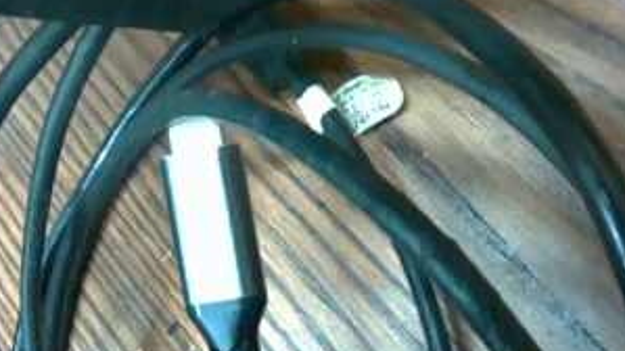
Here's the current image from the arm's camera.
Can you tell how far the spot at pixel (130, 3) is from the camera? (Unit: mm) 76 millimeters
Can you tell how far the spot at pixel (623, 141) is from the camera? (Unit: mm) 108 millimeters
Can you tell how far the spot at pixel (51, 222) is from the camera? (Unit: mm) 155 millimeters
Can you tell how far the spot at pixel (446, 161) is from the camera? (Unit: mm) 119 millimeters
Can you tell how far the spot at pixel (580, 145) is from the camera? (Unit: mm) 87 millimeters
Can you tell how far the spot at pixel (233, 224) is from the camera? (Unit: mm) 86 millimeters
